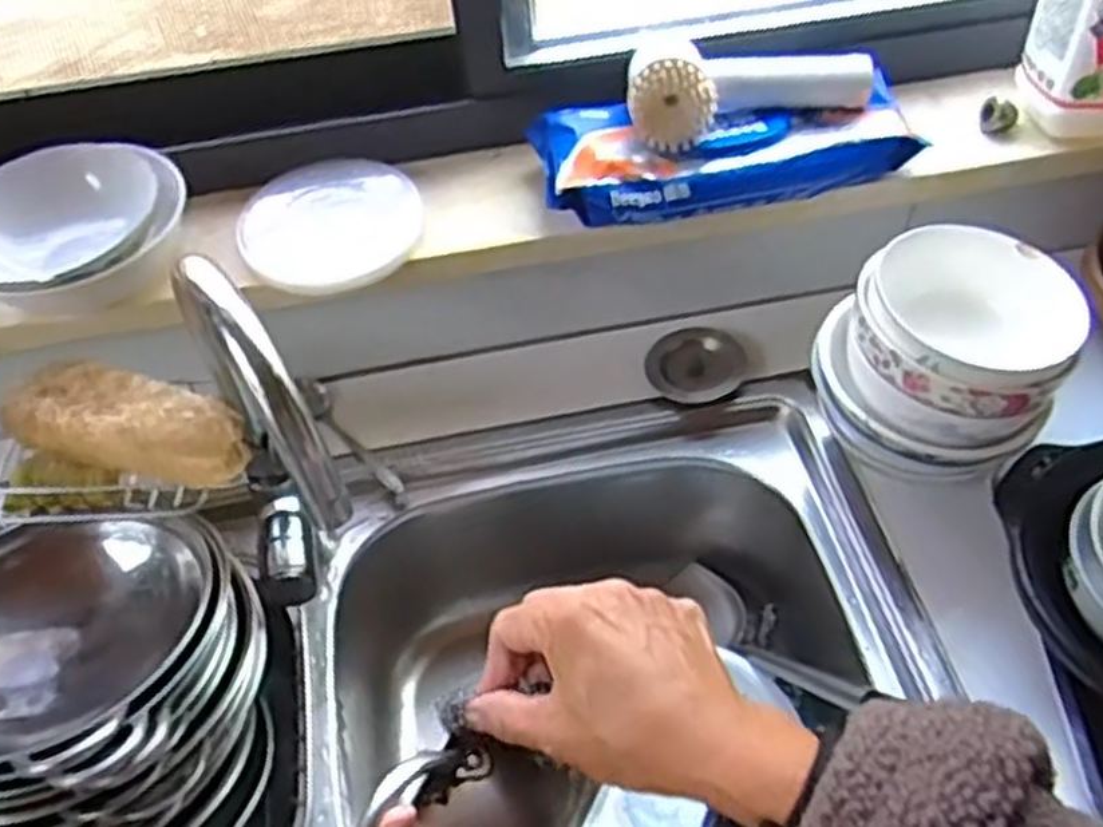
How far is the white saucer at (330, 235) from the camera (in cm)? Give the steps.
Edges: (234, 228), (424, 227)
Real span ≈ 15.4 cm
Apparent span = √((424 - 234)² + (228 - 227)²) = 190 px
Focal length ≈ 1020 px
Distance = focal length × real span / apparent span = 1020 × 15.4 / 190 = 82.7 cm
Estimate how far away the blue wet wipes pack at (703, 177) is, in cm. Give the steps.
Edges: (545, 190), (925, 139)
Real span ≈ 31.4 cm
Apparent span = √((925 - 545)² + (190 - 139)²) = 383 px
Distance = focal length × real span / apparent span = 1020 × 31.4 / 383 = 83.6 cm
